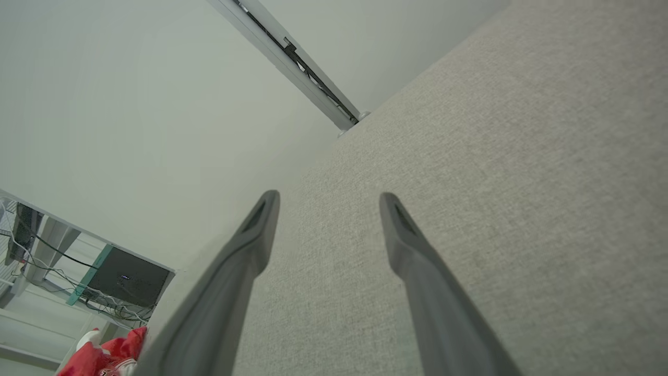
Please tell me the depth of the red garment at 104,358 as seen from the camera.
39.3 centimeters

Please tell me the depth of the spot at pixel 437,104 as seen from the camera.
25.8 centimeters

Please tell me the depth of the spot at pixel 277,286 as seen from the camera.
26.1 centimeters

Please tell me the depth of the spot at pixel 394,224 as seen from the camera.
8.7 centimeters

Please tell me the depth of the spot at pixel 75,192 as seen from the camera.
82.8 centimeters

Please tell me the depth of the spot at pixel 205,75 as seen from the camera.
60.8 centimeters

